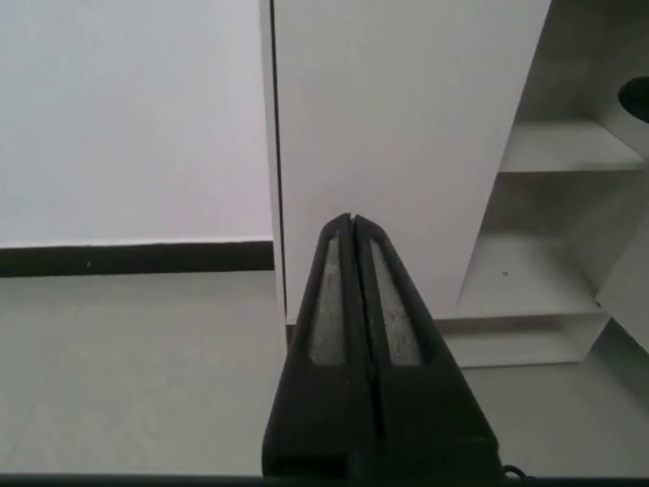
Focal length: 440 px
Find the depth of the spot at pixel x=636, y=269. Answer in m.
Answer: 0.646 metres
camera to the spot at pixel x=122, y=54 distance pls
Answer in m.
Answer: 0.674 metres
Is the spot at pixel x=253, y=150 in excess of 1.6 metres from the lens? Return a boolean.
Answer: False
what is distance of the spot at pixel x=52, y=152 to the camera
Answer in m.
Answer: 0.748 metres
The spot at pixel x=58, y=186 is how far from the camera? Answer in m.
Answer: 0.786 metres
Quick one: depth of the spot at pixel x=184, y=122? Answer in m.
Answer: 0.740 metres
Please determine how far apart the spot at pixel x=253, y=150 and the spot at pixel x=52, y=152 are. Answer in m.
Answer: 0.352 metres
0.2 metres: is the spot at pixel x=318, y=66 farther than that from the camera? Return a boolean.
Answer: True
